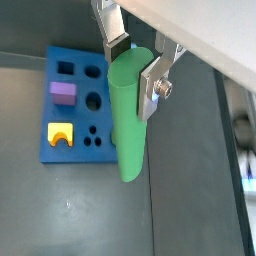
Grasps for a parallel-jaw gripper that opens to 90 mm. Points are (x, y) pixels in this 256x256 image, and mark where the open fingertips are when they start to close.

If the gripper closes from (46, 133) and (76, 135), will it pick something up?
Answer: Yes

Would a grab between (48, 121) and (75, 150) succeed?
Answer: Yes

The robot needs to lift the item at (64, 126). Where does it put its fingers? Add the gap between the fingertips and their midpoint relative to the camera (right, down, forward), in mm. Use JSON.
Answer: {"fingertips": [[61, 122], [61, 145]], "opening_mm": 41, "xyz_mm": [-145, 10, 357]}

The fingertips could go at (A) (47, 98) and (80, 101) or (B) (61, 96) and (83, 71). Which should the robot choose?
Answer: A

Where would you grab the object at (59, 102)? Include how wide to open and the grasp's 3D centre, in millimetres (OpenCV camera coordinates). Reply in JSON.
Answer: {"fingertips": [[50, 102], [77, 89]], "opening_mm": 66, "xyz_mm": [-146, -58, 375]}

